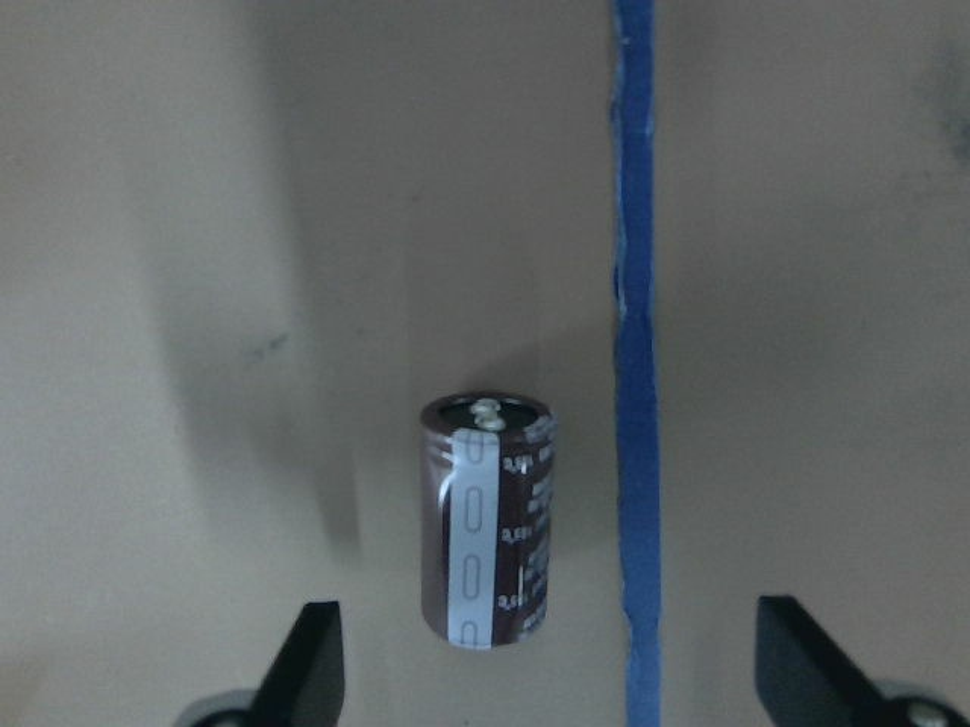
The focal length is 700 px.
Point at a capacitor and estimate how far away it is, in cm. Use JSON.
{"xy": [487, 453], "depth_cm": 14.1}
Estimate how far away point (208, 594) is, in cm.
17.8
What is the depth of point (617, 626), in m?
0.19
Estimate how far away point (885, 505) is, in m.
0.18
